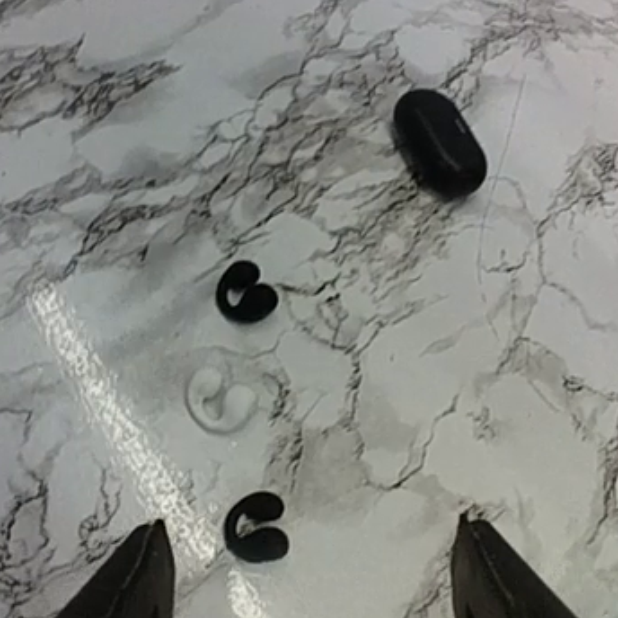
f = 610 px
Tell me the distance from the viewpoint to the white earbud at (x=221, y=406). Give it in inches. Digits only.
9.0
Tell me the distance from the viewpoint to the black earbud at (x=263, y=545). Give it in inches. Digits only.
7.8
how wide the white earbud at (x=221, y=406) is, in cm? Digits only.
2.7
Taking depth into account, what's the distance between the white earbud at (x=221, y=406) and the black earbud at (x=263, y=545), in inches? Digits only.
2.2
